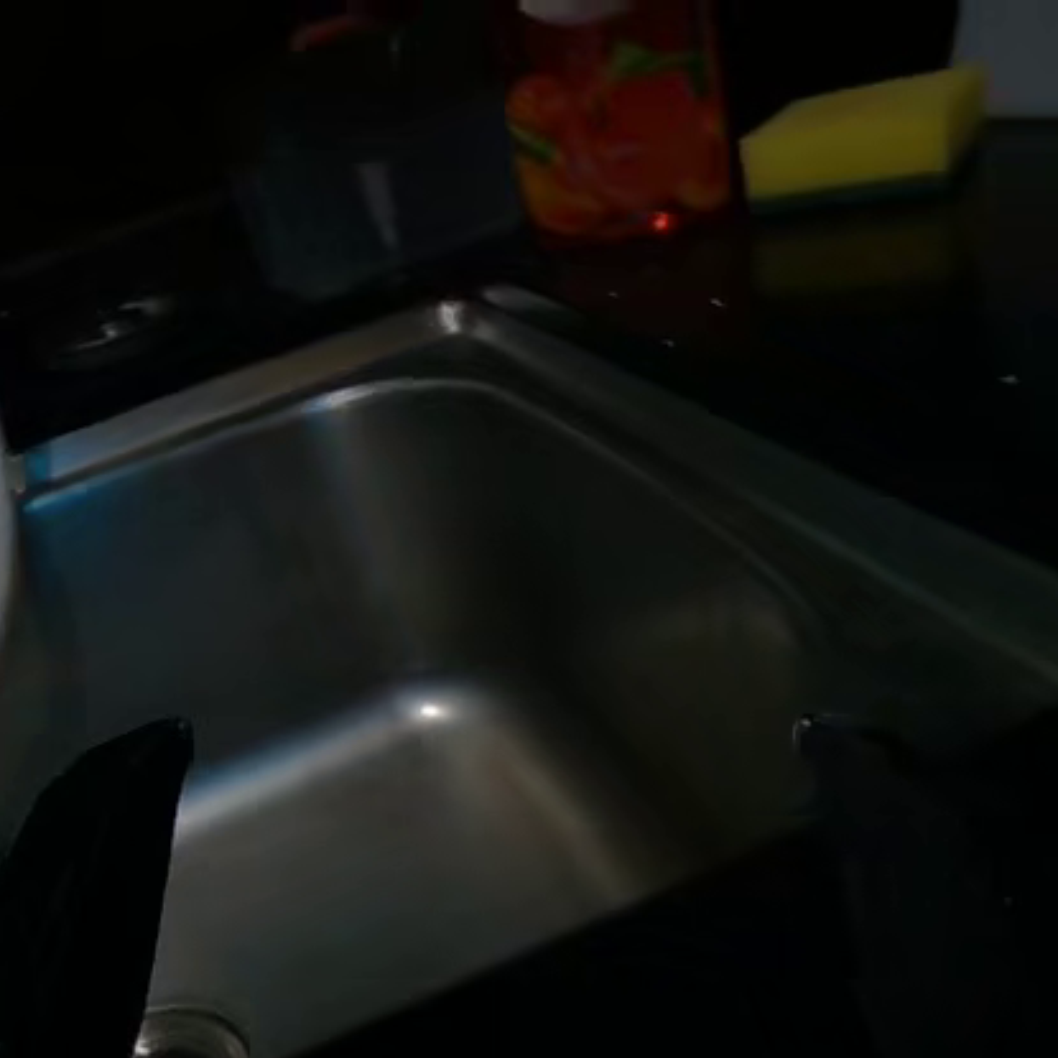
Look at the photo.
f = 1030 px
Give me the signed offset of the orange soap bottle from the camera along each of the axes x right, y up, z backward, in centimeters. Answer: (7.9, 18.5, -39.2)
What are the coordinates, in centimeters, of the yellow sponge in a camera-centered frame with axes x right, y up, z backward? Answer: (17.0, 16.3, -36.7)
